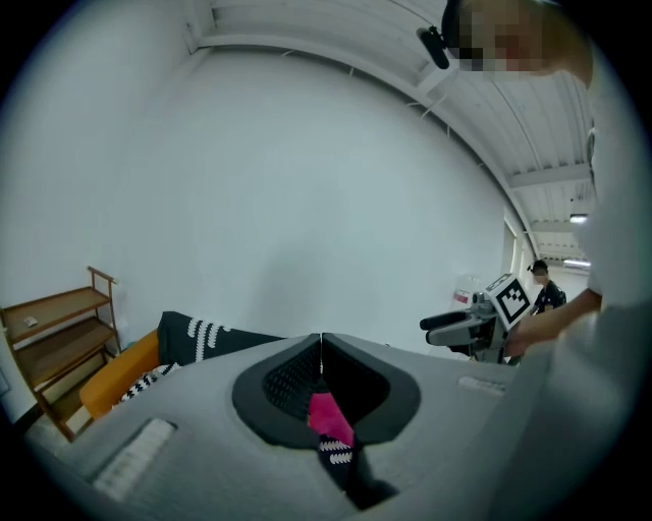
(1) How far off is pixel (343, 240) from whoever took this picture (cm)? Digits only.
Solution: 88.2
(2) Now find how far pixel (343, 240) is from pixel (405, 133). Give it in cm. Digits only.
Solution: 103.2
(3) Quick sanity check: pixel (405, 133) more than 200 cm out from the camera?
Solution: No.
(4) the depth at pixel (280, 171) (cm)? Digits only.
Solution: 77.3
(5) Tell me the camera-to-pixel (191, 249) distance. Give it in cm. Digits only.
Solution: 69.9
